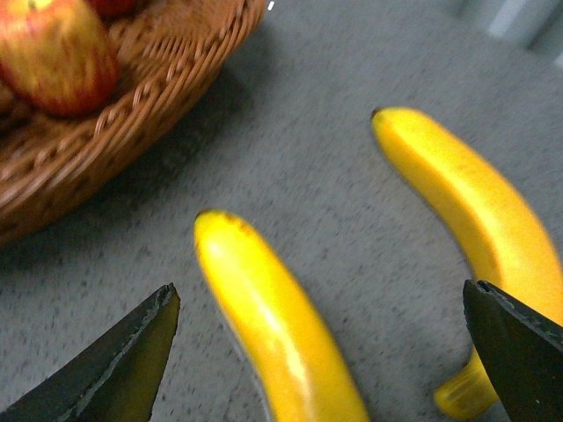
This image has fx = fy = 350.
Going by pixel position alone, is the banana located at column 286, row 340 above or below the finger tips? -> In the image, the banana located at column 286, row 340 is below the finger tips.
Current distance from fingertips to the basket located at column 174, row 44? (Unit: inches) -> I'd put it at 10.0 in.
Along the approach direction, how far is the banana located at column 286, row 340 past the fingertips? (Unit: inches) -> 0.9 in more.
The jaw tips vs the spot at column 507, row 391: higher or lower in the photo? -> The jaw tips are higher in the photo.
